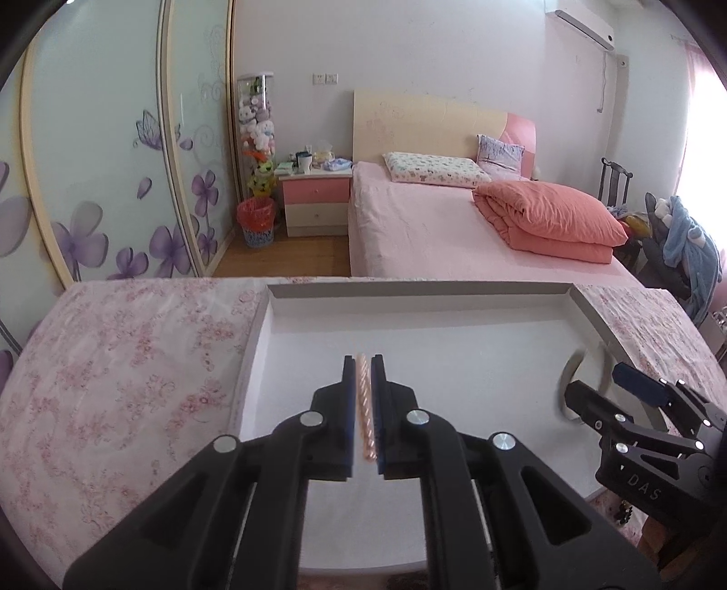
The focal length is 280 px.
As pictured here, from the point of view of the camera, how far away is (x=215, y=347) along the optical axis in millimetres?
212

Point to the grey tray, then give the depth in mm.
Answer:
(409,288), 241 mm

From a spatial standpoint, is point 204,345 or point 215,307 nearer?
point 204,345

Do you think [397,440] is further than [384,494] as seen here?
No

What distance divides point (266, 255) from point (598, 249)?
6.090 ft

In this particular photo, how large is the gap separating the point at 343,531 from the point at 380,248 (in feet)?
2.91

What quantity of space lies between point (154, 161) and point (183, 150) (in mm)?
234

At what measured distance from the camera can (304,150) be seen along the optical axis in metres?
1.78

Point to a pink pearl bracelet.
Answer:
(364,404)

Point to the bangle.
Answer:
(568,377)

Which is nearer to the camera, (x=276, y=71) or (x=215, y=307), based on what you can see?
(x=215, y=307)

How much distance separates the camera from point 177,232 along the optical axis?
3.758 ft

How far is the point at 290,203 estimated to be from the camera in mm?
1702

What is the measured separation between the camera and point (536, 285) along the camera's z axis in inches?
9.91

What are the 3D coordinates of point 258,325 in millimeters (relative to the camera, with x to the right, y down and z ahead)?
(-78, 22, 199)

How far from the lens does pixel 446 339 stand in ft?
0.74

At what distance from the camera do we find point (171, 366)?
191 mm

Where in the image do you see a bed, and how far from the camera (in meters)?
(454, 236), 1.043 meters

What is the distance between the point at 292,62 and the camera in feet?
4.49

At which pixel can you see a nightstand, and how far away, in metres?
(316,200), 1.704 metres

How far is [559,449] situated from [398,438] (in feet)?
0.55

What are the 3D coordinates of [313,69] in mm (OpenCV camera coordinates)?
(-332, -1549, 1421)
